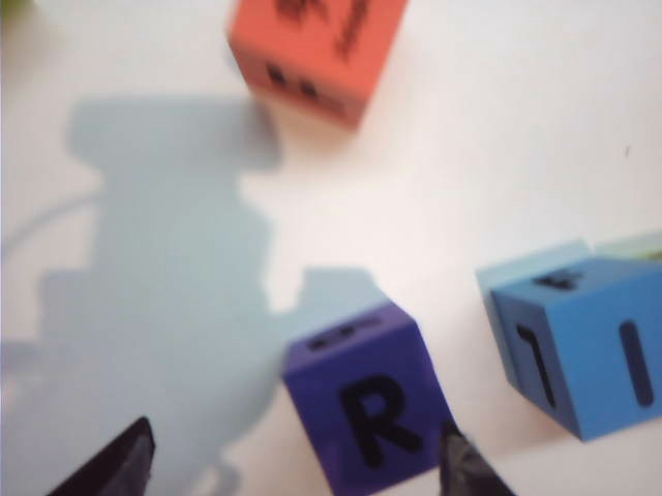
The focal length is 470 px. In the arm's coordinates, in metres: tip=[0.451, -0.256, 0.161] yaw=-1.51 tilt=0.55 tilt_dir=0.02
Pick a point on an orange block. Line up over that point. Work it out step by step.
Orange block: pixel (316, 52)
Going straight down, the gripper lands at: (307, 368)
Gap right in the image ≈ 0.000 m
Gap up in the image ≈ 0.104 m
Image right, in the arm's axes = (cos(yaw), sin(yaw)) = (cos(-1.51), sin(-1.51)) = (0.061, -0.998)
Image up, in the arm's axes = (-sin(yaw), cos(yaw)) = (0.998, 0.061)
Move = gap right × image right + gap up × image up = 0.000 × (0.061, -0.998) + 0.104 × (0.998, 0.061) = (0.104, 0.006) m
Target = tip + move = (0.451, -0.256) + (0.104, 0.006) = (0.555, -0.250) m
Length of the move = √(0.104² + 0.006²) = 0.104 m
Already lined up (within 0.02 m)? 0.104 ≥ 0.02, so no
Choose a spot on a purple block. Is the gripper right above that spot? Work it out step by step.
Purple block: pixel (366, 395)
Going straight down, the gripper lands at: (307, 368)
Gap right in the image ≈ 0.020 m
Gap up in the image ≈ -0.009 m
Image right, in the arm's axes = (cos(yaw), sin(yaw)) = (cos(-1.51), sin(-1.51)) = (0.061, -0.998)
Image up, in the arm's axes = (-sin(yaw), cos(yaw)) = (0.998, 0.061)
Move = gap right × image right + gap up × image up = 0.020 × (0.061, -0.998) + (-0.009) × (0.998, 0.061) = (-0.008, -0.021) m
Target = tip + move = (0.451, -0.256) + (-0.008, -0.021) = (0.443, -0.277) m
Length of the move = √((-0.008)² + (-0.021)²) = 0.022 m
Lined up (within 0.02 m)? 0.022 ≥ 0.02, so no
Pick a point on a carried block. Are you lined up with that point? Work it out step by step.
Carried block: pixel (582, 322)
Going straight down, the gripper lands at: (307, 368)
Gap right in the image ≈ 0.095 m
Gap up in the image ≈ 0.017 m
Image right, in the arm's axes = (cos(yaw), sin(yaw)) = (cos(-1.51), sin(-1.51)) = (0.061, -0.998)
Image up, in the arm's axes = (-sin(yaw), cos(yaw)) = (0.998, 0.061)
Move = gap right × image right + gap up × image up = 0.095 × (0.061, -0.998) + 0.017 × (0.998, 0.061) = (0.023, -0.094) m
Target = tip + move = (0.451, -0.256) + (0.023, -0.094) = (0.474, -0.350) m
Length of the move = √(0.023² + (-0.094)²) = 0.097 m
Lined up (within 0.02 m)? 0.097 ≥ 0.02, so no
